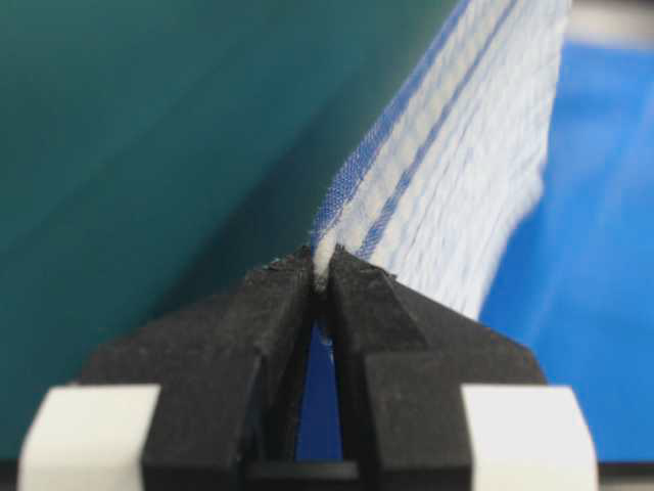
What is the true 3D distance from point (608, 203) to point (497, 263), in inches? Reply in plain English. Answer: About 4.2 inches.
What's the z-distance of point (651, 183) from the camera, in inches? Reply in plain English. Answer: I'd estimate 19.9 inches.
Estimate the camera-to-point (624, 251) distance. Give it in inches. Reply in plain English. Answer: Around 18.1 inches.
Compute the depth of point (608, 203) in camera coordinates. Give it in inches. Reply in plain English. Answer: Looks like 19.6 inches.
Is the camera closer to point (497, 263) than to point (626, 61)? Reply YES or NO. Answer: YES
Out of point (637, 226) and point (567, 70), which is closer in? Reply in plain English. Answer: I'd say point (637, 226).
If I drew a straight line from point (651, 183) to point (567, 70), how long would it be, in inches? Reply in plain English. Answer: About 7.2 inches apart.
